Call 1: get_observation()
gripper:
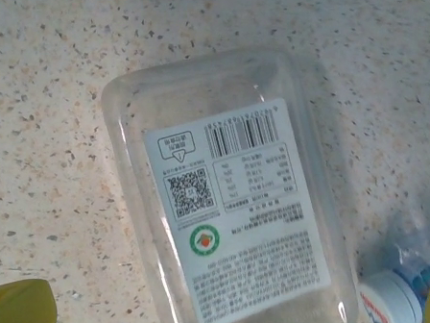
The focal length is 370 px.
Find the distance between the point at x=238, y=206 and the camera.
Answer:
About 152 mm.
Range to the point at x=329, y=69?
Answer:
About 215 mm.
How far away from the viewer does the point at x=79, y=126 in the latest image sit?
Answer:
About 190 mm.
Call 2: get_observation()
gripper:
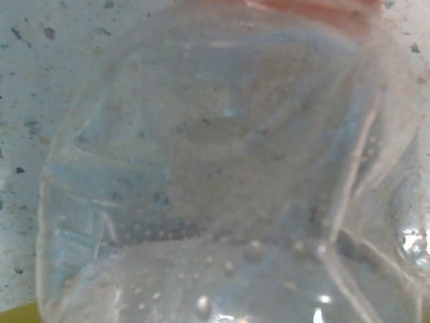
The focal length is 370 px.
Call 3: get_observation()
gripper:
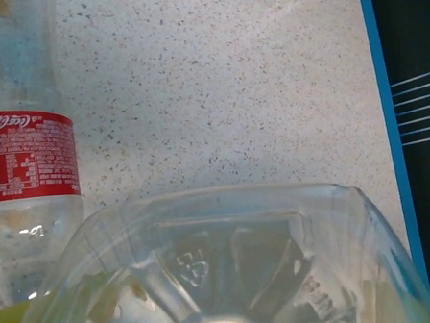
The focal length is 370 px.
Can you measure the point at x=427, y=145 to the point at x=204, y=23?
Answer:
About 464 mm.
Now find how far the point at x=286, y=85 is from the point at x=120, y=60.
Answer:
About 218 mm.
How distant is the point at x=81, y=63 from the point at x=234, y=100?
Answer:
About 158 mm.
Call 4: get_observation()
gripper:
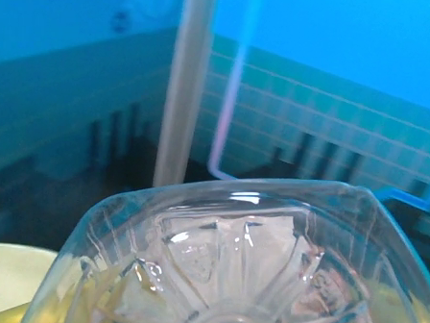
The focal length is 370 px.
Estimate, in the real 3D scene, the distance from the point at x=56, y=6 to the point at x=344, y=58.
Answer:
About 396 mm.
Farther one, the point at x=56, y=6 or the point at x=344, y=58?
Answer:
The point at x=344, y=58.
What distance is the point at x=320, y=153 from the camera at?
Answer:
About 628 mm.
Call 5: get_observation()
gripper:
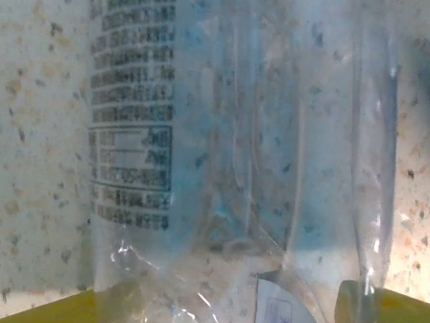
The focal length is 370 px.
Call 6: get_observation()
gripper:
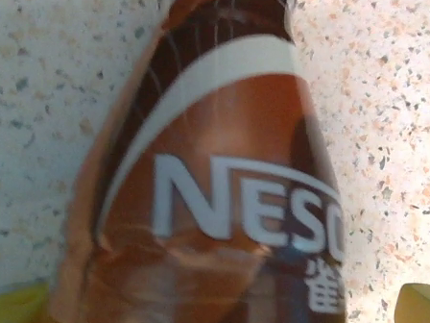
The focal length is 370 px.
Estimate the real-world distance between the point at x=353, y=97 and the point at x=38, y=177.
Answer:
About 103 mm.
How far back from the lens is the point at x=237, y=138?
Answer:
About 66 mm.
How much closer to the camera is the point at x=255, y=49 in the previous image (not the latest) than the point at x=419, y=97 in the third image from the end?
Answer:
431 mm.
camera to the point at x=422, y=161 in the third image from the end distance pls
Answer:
About 563 mm.
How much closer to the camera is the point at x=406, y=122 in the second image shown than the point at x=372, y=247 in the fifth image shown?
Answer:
30 mm.
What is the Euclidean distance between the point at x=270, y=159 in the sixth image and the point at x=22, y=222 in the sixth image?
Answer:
About 70 mm.
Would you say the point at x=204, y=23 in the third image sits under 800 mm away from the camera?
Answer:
Yes.
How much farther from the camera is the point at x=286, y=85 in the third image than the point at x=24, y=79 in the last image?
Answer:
346 mm.
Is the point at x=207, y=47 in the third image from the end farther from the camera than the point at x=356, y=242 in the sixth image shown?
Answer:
Yes.
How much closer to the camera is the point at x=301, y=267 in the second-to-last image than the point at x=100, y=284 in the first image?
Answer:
87 mm.
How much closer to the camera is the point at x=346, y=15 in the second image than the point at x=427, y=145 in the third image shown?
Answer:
556 mm.
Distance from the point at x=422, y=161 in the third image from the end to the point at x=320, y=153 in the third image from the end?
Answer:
About 159 mm.
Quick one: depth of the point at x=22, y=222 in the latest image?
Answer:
About 100 mm.
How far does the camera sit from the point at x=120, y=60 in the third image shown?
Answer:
About 310 mm.
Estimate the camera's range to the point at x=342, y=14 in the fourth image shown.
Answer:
About 531 mm.
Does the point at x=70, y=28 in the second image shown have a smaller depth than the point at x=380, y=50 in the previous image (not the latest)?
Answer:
Yes.
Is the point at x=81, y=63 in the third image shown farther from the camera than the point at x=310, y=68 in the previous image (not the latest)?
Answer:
Yes.
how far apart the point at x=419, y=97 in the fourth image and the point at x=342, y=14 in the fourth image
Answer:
About 167 mm.
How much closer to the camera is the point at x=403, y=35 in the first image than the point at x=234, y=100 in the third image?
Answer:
165 mm.
